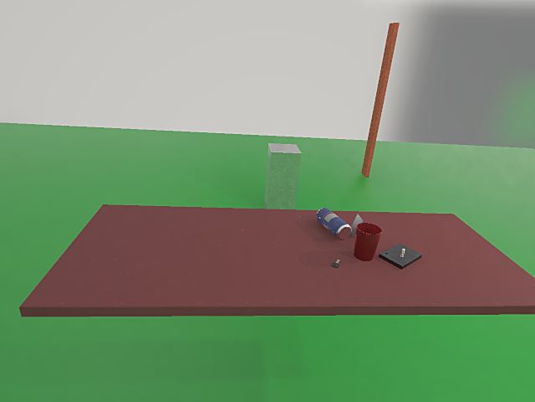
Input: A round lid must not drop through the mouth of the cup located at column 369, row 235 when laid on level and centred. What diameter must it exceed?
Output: 67 millimeters
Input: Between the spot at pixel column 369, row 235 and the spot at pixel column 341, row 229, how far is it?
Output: 128 millimeters
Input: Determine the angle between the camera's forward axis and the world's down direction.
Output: 66 degrees
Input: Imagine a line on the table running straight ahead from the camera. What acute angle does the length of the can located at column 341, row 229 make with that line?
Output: 25 degrees
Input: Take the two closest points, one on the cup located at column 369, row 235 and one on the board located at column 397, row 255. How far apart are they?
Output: 15 millimeters
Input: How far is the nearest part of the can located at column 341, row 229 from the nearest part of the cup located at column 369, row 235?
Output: 61 millimeters
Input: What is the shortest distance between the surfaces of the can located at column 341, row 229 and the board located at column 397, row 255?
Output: 113 millimeters
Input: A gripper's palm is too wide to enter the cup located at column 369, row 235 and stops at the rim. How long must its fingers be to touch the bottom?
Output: 88 millimeters
